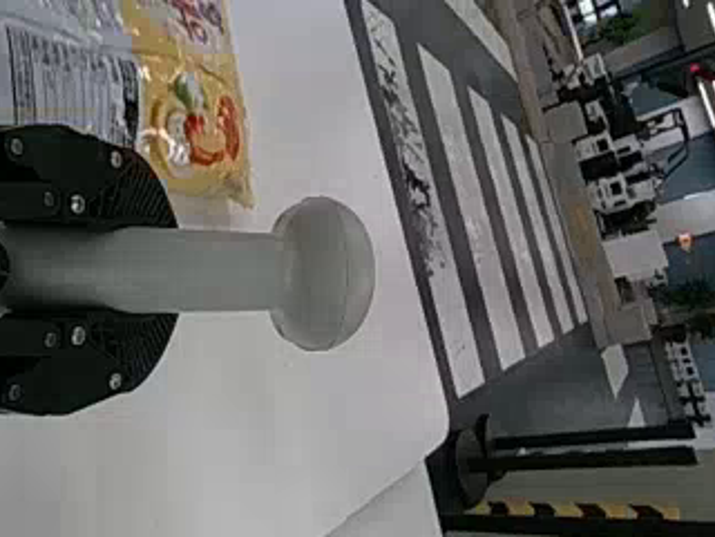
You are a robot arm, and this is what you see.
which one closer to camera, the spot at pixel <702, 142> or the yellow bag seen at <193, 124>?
the yellow bag seen at <193, 124>
